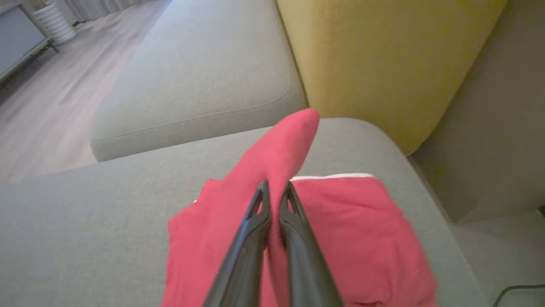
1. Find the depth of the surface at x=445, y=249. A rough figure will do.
0.21 m
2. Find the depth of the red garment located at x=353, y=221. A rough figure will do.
0.21 m
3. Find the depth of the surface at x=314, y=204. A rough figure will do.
0.22 m
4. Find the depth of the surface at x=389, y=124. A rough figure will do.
0.46 m
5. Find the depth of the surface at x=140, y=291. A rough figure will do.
0.22 m
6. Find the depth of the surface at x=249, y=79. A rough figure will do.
0.48 m
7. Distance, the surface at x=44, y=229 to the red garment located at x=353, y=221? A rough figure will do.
0.42 m
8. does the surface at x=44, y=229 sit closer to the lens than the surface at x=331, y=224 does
no
